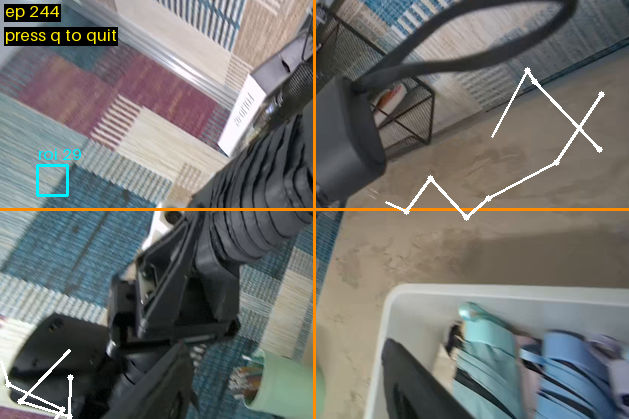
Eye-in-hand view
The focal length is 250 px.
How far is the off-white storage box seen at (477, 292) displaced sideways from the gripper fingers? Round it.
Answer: Right: 8 in
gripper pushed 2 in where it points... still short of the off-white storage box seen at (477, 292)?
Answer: Yes
